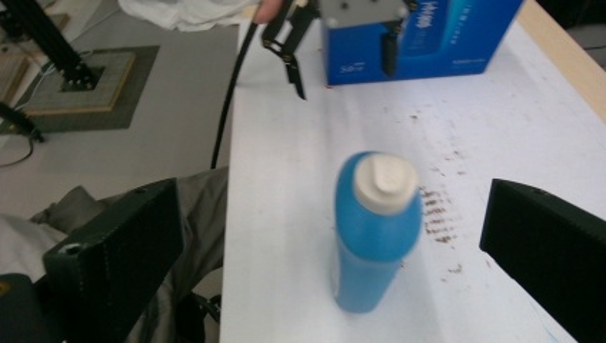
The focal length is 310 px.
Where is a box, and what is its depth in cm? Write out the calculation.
Location: (445, 45)
Edge pixels: (324, 47), (505, 32)
Size in the image = sqrt((505 - 324)**2 + (47 - 32)**2) = 182 px
True size ~ 24.8 cm
Depth = focal length * true size / size in the image = 310 * 24.8 / 182 = 42.2 cm
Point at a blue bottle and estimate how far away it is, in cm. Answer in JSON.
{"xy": [378, 199], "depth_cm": 15.6}
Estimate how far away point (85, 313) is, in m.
0.056
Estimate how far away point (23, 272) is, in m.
0.334
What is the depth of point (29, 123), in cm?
129.8
